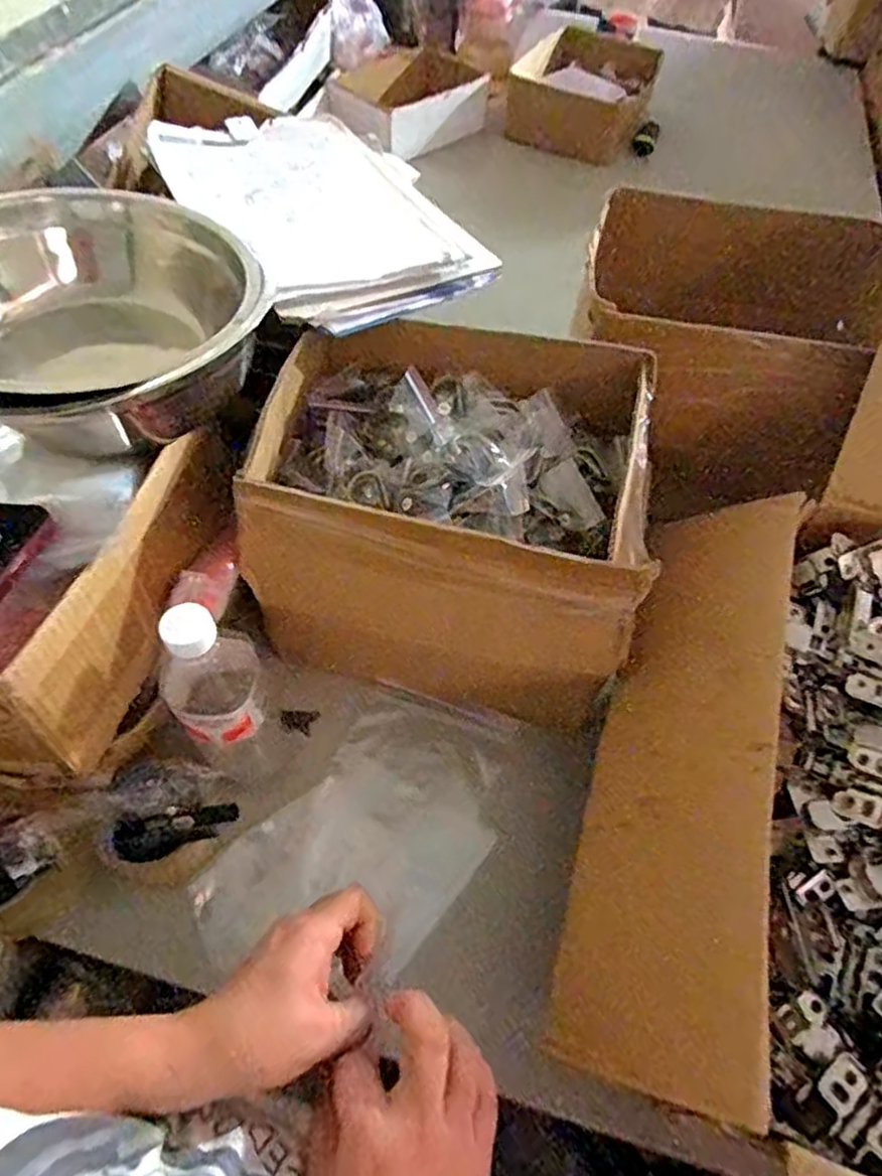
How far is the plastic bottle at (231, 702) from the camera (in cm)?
52.1
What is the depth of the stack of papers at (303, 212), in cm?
67.4
